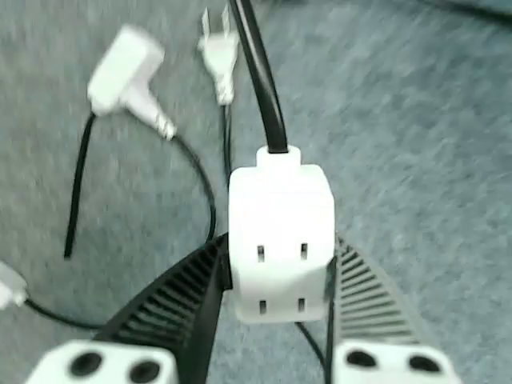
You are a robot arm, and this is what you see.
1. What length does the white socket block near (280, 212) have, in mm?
It comes to about 56 mm.
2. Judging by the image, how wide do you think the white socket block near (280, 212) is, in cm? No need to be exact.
Maybe 3 cm.
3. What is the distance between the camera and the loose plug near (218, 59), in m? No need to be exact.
The depth is 0.22 m.
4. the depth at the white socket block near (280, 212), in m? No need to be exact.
Close to 0.11 m.
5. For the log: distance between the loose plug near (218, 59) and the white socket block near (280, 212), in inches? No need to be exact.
~6 in
